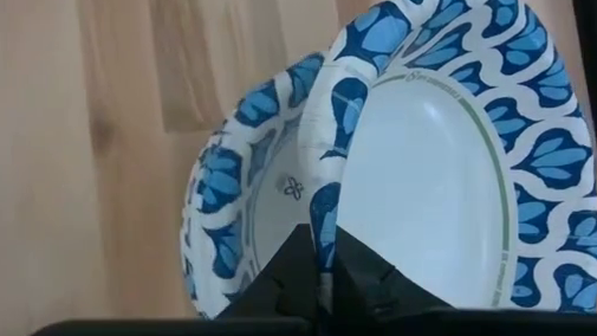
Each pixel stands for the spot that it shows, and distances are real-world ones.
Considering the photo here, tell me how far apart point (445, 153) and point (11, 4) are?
0.848ft

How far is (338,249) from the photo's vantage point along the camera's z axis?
0.286 feet

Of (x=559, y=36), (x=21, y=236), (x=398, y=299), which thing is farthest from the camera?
(x=559, y=36)

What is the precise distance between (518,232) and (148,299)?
0.676 ft

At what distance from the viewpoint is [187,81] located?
0.246m

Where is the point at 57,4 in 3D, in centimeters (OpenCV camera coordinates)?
(-14.9, -10.1, 22.6)

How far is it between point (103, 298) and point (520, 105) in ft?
0.798

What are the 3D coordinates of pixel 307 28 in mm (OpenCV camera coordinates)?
(6, -99, 276)

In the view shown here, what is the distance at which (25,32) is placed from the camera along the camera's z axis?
21.9cm

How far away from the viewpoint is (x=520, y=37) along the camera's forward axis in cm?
16.0

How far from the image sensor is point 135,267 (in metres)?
0.226

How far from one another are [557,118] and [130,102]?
0.748ft

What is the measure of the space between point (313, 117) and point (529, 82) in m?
0.122

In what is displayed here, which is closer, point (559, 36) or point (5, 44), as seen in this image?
point (5, 44)

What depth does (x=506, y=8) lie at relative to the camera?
0.152 meters

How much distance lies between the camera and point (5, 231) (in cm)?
20.6

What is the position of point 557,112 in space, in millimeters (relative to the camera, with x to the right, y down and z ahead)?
(114, -24, 177)

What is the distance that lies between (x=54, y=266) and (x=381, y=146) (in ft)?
0.638

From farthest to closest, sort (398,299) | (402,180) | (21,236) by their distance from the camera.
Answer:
(21,236)
(402,180)
(398,299)

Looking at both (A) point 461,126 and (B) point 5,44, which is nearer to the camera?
(A) point 461,126

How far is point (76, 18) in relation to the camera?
0.749 feet

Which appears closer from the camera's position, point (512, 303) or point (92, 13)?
point (512, 303)

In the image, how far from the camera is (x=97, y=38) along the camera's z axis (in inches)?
9.11
